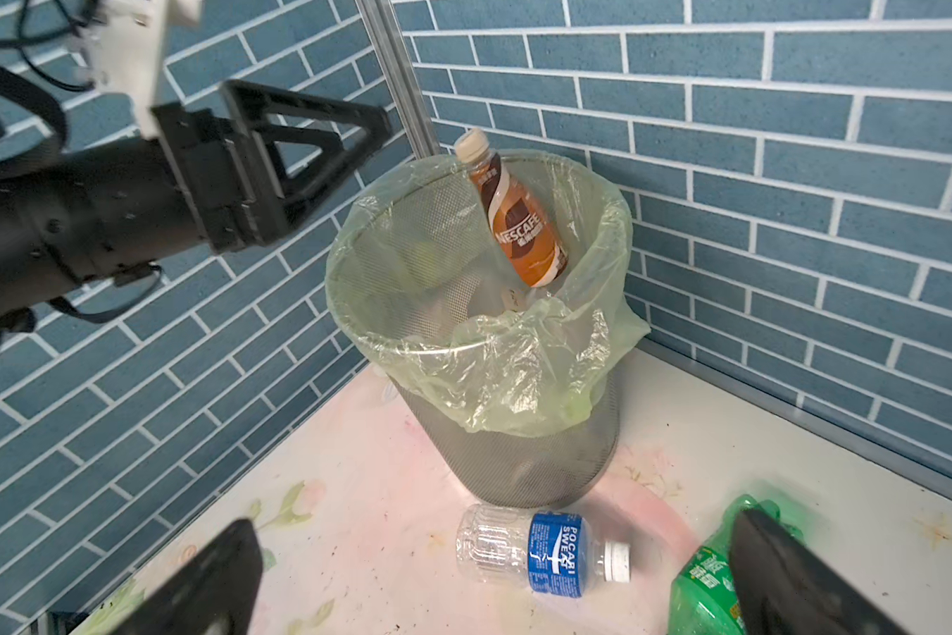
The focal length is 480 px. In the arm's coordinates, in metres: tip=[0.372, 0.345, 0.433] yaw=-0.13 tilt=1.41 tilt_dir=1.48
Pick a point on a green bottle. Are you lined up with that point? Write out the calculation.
Green bottle: pixel (705, 592)
Where the gripper would land if lowered straight down: below the image
Offset right in the image ≈ 0.091 m
Offset up in the image ≈ 0.116 m
Image right, in the arm's axes = (cos(yaw), sin(yaw)) = (cos(-0.13), sin(-0.13)) = (0.992, -0.130)
Image up, in the arm's axes = (-sin(yaw), cos(yaw)) = (0.130, 0.992)
Move = offset right × image right + offset up × image up = 0.091 × (0.992, -0.130) + 0.116 × (0.130, 0.992) = (0.105, 0.103) m
New position = tip + move = (0.372, 0.345) + (0.105, 0.103) = (0.477, 0.448) m
Distance to move = √(0.105² + 0.103²) = 0.147 m
Lined up (within 0.02 m)? 0.147 ≥ 0.02, so no
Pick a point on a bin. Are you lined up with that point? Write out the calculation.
Bin: pixel (533, 452)
Where the gripper would land if lowered straight down: below the image
Offset right in the image ≈ -0.032 m
Offset up in the image ≈ 0.226 m
Image right, in the arm's axes = (cos(yaw), sin(yaw)) = (cos(-0.13), sin(-0.13)) = (0.992, -0.130)
Image up, in the arm's axes = (-sin(yaw), cos(yaw)) = (0.130, 0.992)
Move = offset right × image right + offset up × image up = -0.032 × (0.992, -0.130) + 0.226 × (0.130, 0.992) = (-0.002, 0.228) m
New position = tip + move = (0.372, 0.345) + (-0.002, 0.228) = (0.370, 0.573) m
Distance to move = √((-0.002)² + 0.228²) = 0.228 m
Lined up (within 0.02 m)? 0.228 ≥ 0.02, so no
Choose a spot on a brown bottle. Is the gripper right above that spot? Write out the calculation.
Brown bottle: pixel (515, 218)
Where the gripper would land if lowered straight down: below the image
Offset right in the image ≈ -0.004 m
Offset up in the image ≈ 0.349 m
Image right, in the arm's axes = (cos(yaw), sin(yaw)) = (cos(-0.13), sin(-0.13)) = (0.992, -0.130)
Image up, in the arm's axes = (-sin(yaw), cos(yaw)) = (0.130, 0.992)
Move = offset right × image right + offset up × image up = -0.004 × (0.992, -0.130) + 0.349 × (0.130, 0.992) = (0.041, 0.347) m
New position = tip + move = (0.372, 0.345) + (0.041, 0.347) = (0.413, 0.692) m
Distance to move = √(0.041² + 0.347²) = 0.349 m
Lined up (within 0.02 m)? 0.349 ≥ 0.02, so no
